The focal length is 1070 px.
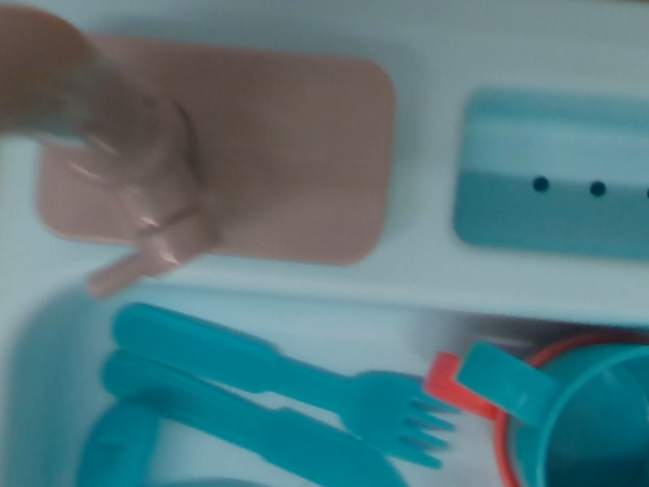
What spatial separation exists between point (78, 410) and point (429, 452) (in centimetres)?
10.7

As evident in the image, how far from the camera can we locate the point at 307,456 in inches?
12.89

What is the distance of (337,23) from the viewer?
0.265 meters

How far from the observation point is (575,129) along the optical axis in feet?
1.016

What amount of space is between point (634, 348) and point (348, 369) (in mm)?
93

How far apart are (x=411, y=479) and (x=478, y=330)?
51mm

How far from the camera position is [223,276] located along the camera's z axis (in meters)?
0.266

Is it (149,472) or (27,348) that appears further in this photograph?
(149,472)

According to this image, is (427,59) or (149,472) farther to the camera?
(149,472)

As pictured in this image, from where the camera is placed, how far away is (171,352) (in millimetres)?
324

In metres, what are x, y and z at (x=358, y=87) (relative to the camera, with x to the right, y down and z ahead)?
(0.008, -0.036, 0.252)

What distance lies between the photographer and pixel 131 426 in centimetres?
31.3

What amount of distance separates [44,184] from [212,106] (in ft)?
0.141

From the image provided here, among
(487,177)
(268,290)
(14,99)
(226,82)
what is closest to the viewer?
(14,99)

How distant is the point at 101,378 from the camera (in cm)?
32.4

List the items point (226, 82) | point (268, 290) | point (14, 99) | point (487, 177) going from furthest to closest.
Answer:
point (487, 177), point (268, 290), point (226, 82), point (14, 99)

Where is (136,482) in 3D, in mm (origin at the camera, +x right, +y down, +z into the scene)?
(-53, 68, 303)

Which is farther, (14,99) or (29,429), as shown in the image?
(29,429)

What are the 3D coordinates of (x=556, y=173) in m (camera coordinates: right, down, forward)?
(0.065, -0.020, 0.312)

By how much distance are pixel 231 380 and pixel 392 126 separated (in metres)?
0.108

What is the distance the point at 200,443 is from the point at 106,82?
182 mm

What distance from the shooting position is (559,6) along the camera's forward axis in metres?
0.270

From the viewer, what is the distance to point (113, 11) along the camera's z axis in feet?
0.864
